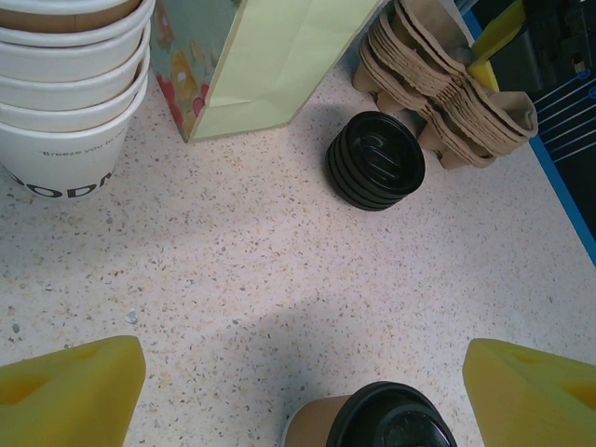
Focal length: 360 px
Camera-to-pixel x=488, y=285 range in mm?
The distance from the camera to pixel x=488, y=285 is 427mm.

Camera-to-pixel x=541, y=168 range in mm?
The distance from the camera to pixel x=541, y=168 is 593mm.

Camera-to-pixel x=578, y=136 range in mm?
The distance from the camera to pixel x=578, y=136 is 601mm.

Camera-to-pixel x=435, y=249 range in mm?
The distance from the camera to pixel x=435, y=249 is 407mm.

